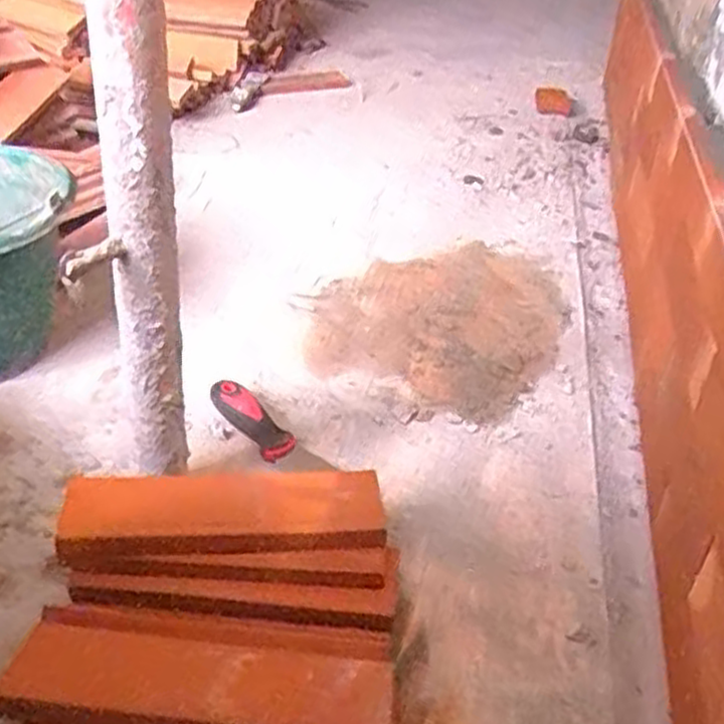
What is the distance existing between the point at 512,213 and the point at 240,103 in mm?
684

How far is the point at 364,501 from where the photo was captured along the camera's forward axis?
0.580 metres

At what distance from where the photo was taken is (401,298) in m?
0.971

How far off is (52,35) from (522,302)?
1264mm

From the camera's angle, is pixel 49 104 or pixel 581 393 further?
pixel 49 104

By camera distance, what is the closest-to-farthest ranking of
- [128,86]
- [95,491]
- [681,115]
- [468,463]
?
[128,86] < [95,491] < [468,463] < [681,115]

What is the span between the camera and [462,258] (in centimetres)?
106.2

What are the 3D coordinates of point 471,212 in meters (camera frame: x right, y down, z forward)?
(0.165, -0.226, 1.179)

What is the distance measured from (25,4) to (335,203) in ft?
3.114

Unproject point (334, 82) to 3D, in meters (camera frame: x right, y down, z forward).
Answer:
(-0.061, -0.619, 1.725)

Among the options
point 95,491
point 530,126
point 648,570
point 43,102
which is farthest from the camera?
point 530,126

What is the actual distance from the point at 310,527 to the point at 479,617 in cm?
14.5

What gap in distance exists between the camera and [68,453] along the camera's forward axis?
724 millimetres

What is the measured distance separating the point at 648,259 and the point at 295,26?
133.8cm

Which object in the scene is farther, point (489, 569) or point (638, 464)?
point (638, 464)

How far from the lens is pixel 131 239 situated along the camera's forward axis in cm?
50.3

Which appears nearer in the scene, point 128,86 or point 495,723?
point 128,86

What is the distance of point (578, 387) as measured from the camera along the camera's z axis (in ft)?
2.659

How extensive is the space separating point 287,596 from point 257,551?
0.124ft

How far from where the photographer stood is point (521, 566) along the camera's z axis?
62.3 centimetres

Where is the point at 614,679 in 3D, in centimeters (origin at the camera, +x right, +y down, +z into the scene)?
(17.6, 22.0, 54.7)

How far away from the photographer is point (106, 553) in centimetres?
55.1

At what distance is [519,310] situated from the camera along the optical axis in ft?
3.097
